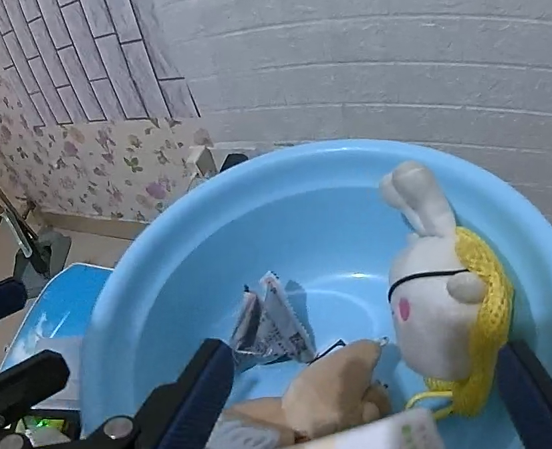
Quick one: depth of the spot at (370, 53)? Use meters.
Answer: 0.562 meters
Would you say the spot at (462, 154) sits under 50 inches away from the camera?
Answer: yes
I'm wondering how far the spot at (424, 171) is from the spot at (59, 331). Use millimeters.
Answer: 359 millimeters
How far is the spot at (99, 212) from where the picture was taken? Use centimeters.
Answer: 128.7 centimeters
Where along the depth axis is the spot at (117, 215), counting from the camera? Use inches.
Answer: 49.1 inches
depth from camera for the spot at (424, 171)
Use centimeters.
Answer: 18.6 centimeters
